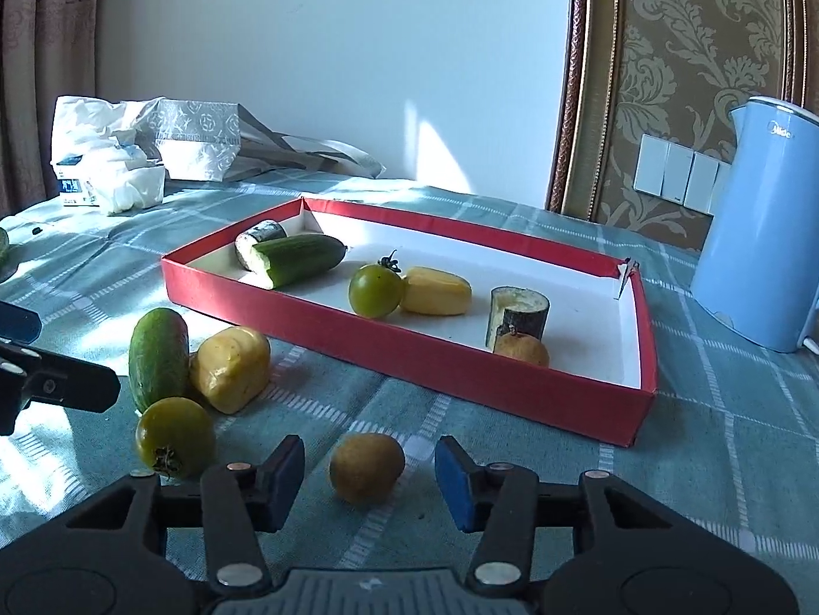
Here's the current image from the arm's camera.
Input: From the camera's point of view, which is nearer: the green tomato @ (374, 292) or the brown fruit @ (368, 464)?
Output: the brown fruit
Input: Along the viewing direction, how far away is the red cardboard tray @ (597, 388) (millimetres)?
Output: about 183 mm
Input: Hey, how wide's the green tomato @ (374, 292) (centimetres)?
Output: about 3.5 cm
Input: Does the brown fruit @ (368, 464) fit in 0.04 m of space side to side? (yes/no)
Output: yes
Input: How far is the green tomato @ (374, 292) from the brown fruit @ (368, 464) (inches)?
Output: about 5.1 in
